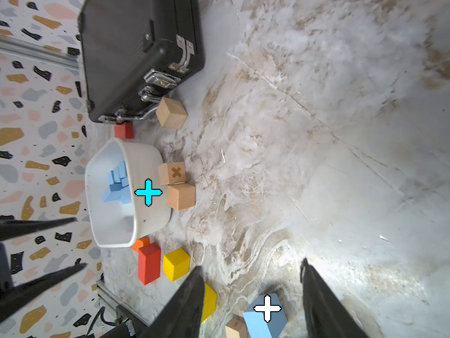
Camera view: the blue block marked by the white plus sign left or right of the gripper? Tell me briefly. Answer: My answer: right.
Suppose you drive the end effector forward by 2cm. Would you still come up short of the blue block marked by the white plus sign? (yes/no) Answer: Yes.
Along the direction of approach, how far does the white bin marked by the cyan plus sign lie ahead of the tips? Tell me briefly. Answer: Something like 18.0cm.
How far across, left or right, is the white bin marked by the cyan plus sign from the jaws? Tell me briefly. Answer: 16.4cm to the left, more or less.
